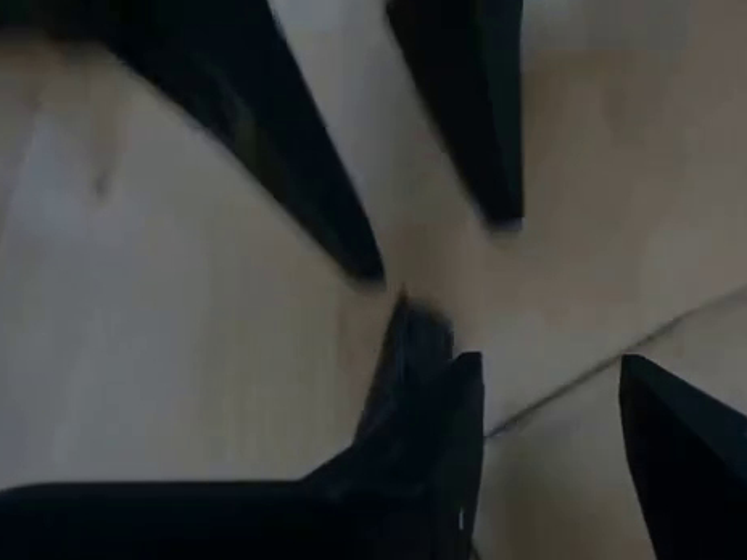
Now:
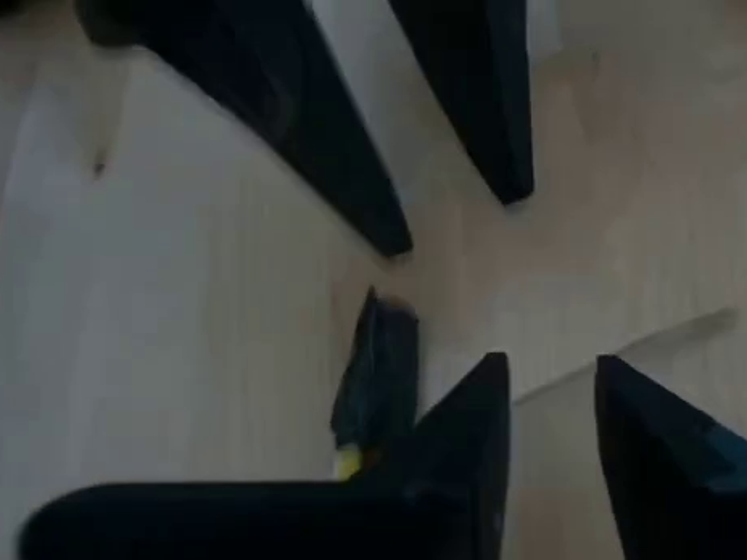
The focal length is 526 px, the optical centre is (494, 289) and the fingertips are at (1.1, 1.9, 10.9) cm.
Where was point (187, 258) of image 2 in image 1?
[189, 277]
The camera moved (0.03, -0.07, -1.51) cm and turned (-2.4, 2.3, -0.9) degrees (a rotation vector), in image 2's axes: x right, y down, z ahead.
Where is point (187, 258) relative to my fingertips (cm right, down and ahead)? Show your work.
Same point in image 1: (189, 277)
Lens distortion: small
With the camera's turn undone = (189, 277) rotated by (2.4, -2.3, 0.9) degrees = (160, 249)
Shift in x = 160 - 187 = -27 px
Pixels from centre = 160 - 494 = -334 px
Depth = (focal length * move right - pixels from centre * move ahead) / shift = (526 * 0.03 - (-334) * (-1.51)) / (-27) = (15.78 - 504.34) / (-27) = -488.56 / (-27) = 18.1 cm
Right of the camera = (x - centre x) * depth / focal length = (187 - 494) * 18.1 / 526 = -10.6 cm
Down from the camera = (y - centre y) * depth / focal length = (258 - 289) * 18.1 / 526 = -1.1 cm
Offset = (right, down, depth) - fingertips = (-10.6, -1.1, 18.1) - (1.1, 1.9, 10.9) = (-11.7, -3.0, 7.2) cm
If I closed now, would that point be between the fingertips? no
